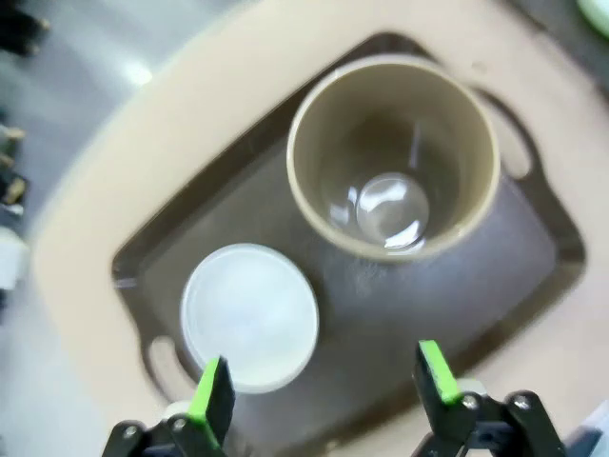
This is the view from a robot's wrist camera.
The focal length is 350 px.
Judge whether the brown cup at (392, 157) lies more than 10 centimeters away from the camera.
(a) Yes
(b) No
a
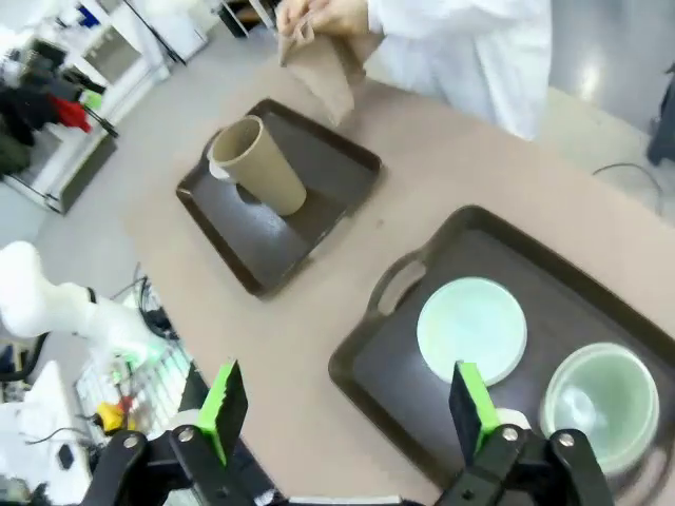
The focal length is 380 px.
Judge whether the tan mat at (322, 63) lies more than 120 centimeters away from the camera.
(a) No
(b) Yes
a
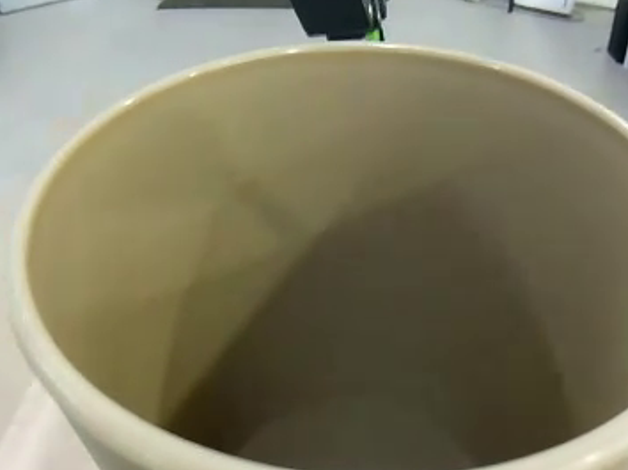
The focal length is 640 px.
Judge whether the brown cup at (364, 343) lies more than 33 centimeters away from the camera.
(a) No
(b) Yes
a
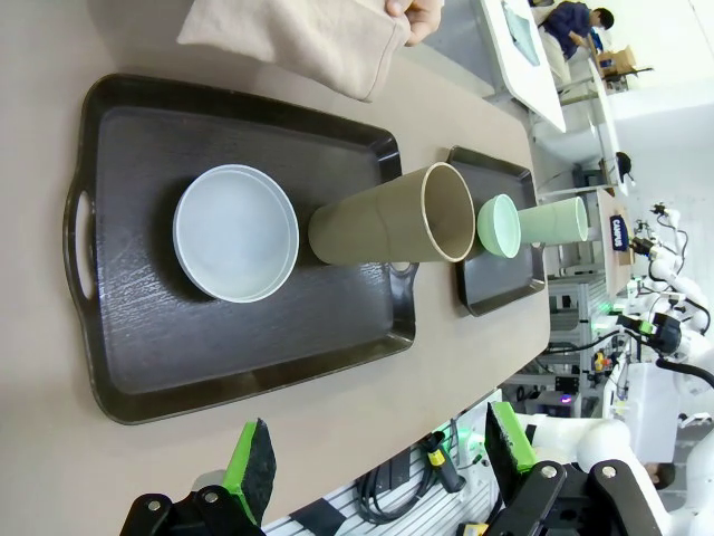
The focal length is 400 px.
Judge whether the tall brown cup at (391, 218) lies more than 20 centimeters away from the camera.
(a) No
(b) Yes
b
